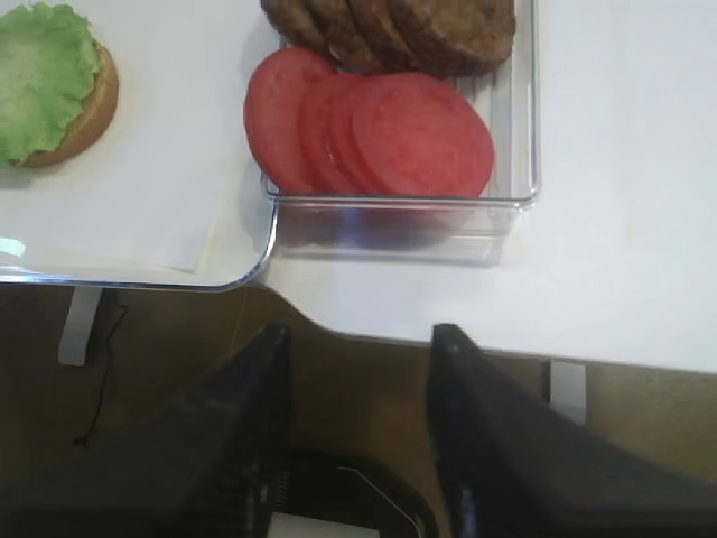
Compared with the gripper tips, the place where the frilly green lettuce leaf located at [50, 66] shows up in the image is higher.
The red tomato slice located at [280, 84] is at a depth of 27.3 cm.
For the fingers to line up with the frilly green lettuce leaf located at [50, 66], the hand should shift 19.0 cm left.
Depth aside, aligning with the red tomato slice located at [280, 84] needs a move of 3.9 cm left and 4.5 cm up.
